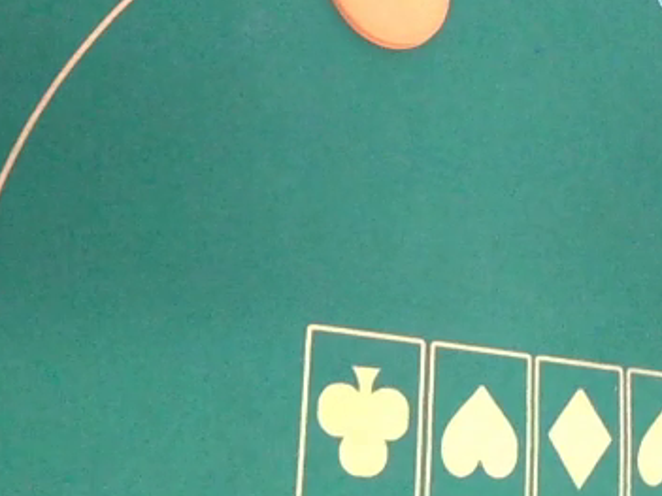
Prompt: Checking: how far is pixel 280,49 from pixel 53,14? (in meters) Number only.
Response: 0.068

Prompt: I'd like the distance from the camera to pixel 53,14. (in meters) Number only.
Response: 0.203

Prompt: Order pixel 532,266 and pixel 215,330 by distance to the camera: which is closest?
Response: pixel 215,330

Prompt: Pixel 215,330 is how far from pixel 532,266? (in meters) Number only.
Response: 0.123

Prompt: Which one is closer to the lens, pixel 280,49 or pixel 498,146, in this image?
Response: pixel 280,49

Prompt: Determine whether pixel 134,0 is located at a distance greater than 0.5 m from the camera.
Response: Nope

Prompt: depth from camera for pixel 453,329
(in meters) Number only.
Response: 0.249

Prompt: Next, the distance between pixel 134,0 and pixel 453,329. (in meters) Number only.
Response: 0.141

